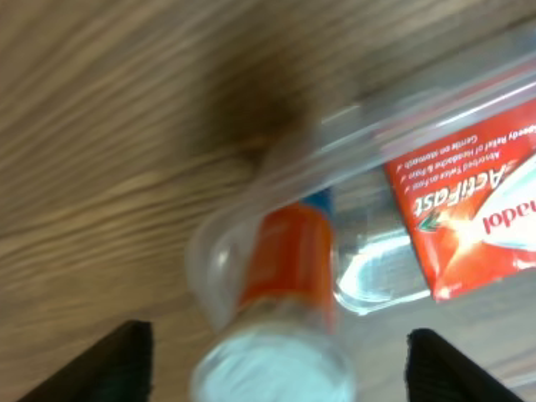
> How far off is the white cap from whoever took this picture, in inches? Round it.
around 4 inches
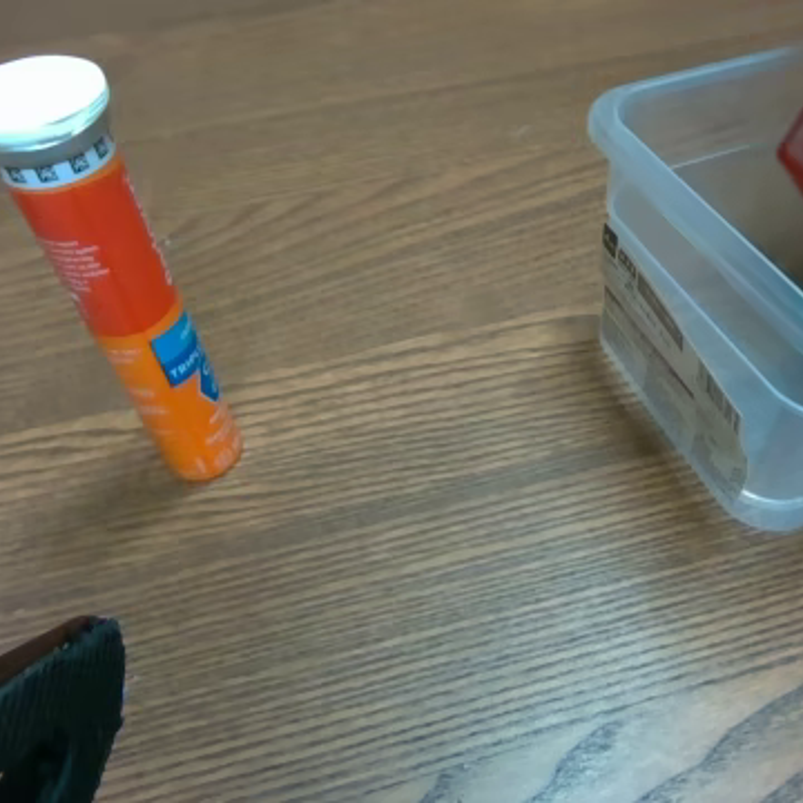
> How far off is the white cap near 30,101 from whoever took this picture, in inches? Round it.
around 6 inches
